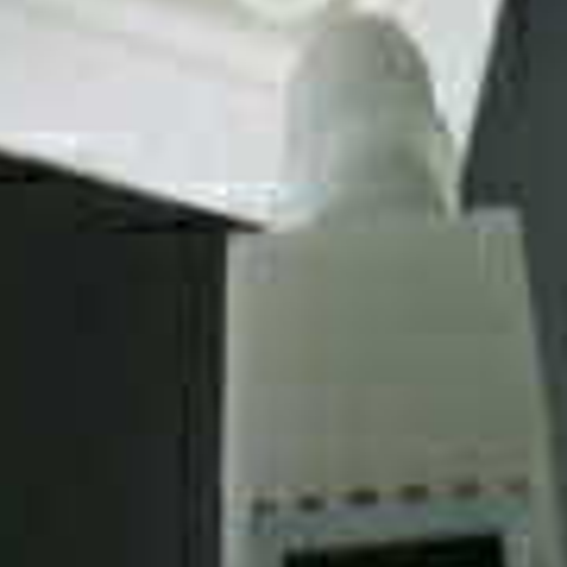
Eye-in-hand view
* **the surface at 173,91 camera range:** 22 cm
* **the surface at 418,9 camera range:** 21 cm
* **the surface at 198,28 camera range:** 21 cm
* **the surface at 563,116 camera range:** 25 cm
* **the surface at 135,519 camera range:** 30 cm
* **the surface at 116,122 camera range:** 22 cm
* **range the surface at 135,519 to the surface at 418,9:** 13 cm
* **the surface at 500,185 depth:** 26 cm
